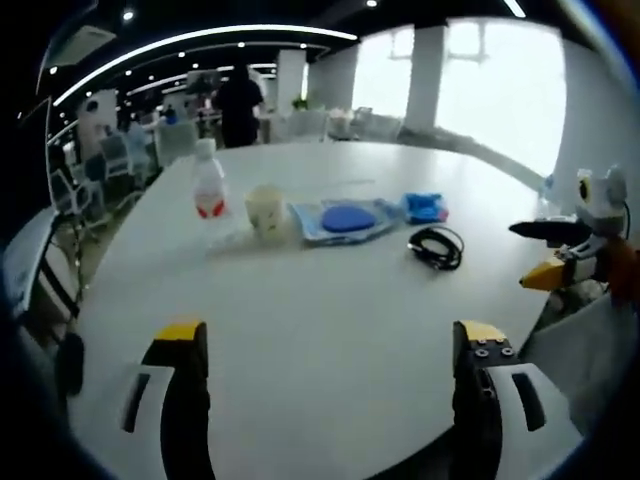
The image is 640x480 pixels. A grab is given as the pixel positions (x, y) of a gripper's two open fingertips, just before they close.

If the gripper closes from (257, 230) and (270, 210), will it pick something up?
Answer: Yes

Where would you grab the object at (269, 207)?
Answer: [[240, 225], [294, 212]]

